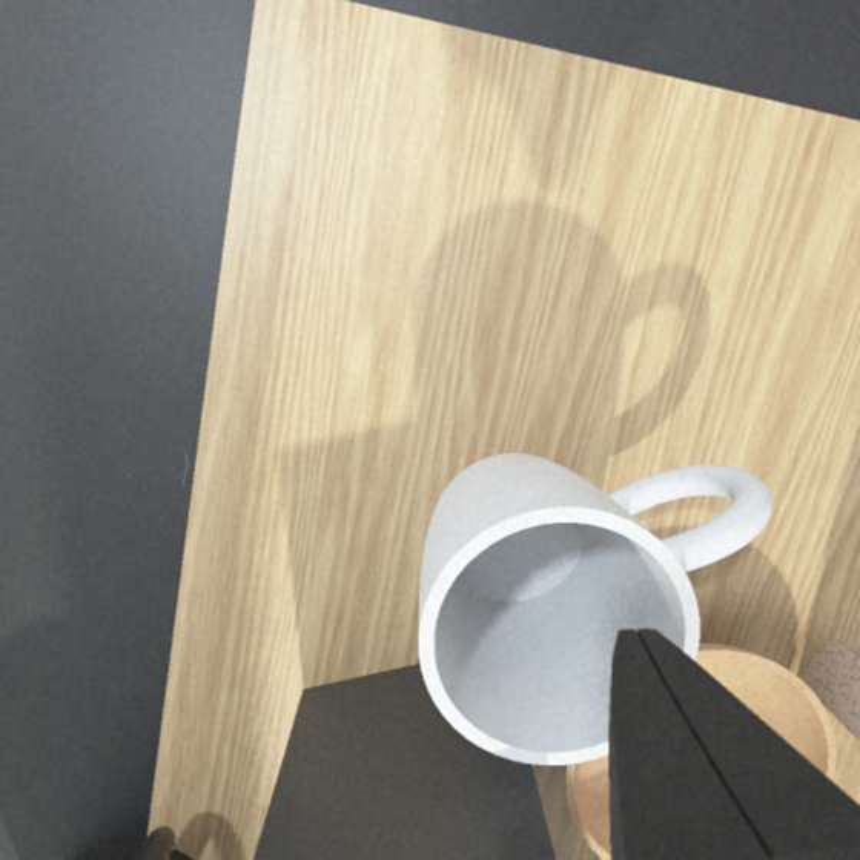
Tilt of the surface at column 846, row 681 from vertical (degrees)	0
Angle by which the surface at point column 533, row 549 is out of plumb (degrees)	90
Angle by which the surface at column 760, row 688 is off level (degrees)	46
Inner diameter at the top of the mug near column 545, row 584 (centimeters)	6.5
